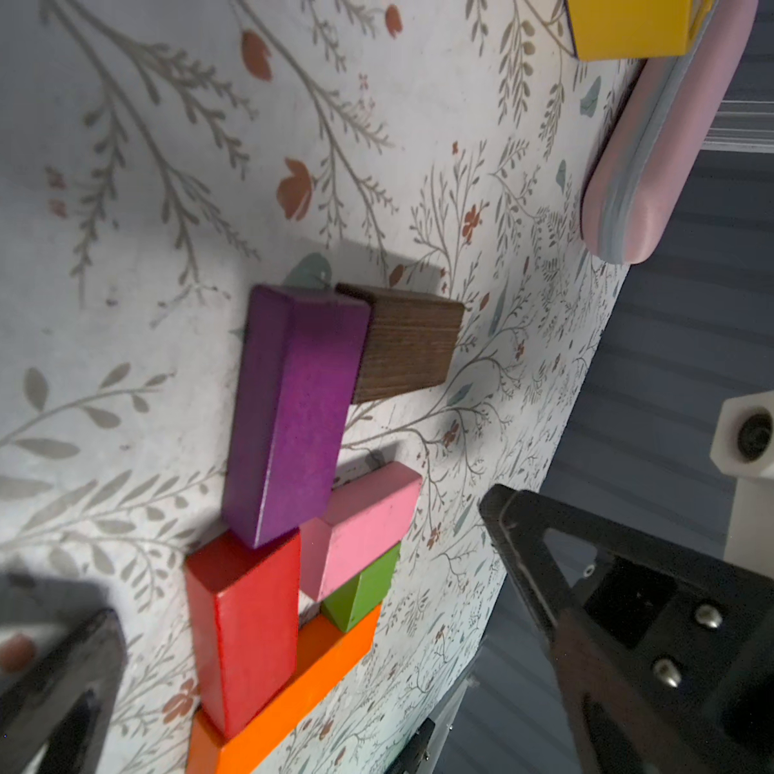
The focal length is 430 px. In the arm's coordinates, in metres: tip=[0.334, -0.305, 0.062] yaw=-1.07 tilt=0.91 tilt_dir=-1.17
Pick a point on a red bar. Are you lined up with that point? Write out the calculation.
Red bar: at (244, 623)
Going straight down, the gripper lands at: (254, 561)
Offset right in the image ~ -0.007 m
Offset up in the image ~ -0.015 m
Image right, in the arm's axes = (cos(yaw), sin(yaw)) = (cos(-1.07), sin(-1.07)) = (0.480, -0.877)
Image up, in the arm's axes = (-sin(yaw), cos(yaw)) = (0.877, 0.480)
Move = offset right * image right + offset up * image up = -0.007 * (0.480, -0.877) + (-0.015) * (0.877, 0.480) = (-0.017, -0.001) m
New position = tip + move = (0.334, -0.305) + (-0.017, -0.001) = (0.317, -0.306) m
Distance to move = sqrt((-0.017)**2 + (-0.001)**2) = 0.017 m
Lined up (within 0.02 m)? 0.017 < 0.02, so yes
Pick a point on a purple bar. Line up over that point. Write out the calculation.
Purple bar: at (293, 408)
Going straight down, the gripper lands at: (254, 561)
Offset right in the image ~ 0.013 m
Offset up in the image ~ 0.037 m
Image right, in the arm's axes = (cos(yaw), sin(yaw)) = (cos(-1.07), sin(-1.07)) = (0.480, -0.877)
Image up, in the arm's axes = (-sin(yaw), cos(yaw)) = (0.877, 0.480)
Move = offset right * image right + offset up * image up = 0.013 * (0.480, -0.877) + 0.037 * (0.877, 0.480) = (0.039, 0.006) m
New position = tip + move = (0.334, -0.305) + (0.039, 0.006) = (0.373, -0.299) m
Distance to move = sqrt(0.039**2 + 0.006**2) = 0.039 m
Lined up already (within 0.02 m)? 0.039 >= 0.02, so no
